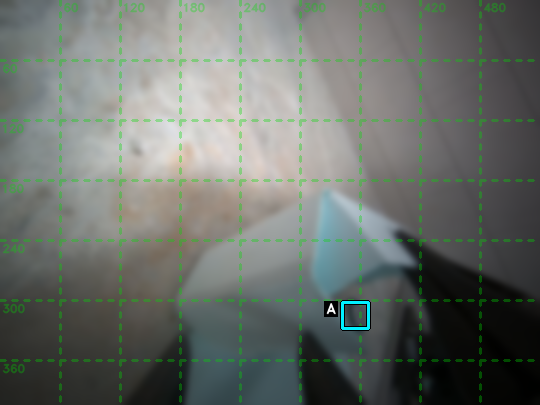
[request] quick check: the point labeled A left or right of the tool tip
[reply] right
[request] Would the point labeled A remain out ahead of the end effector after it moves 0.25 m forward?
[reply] no
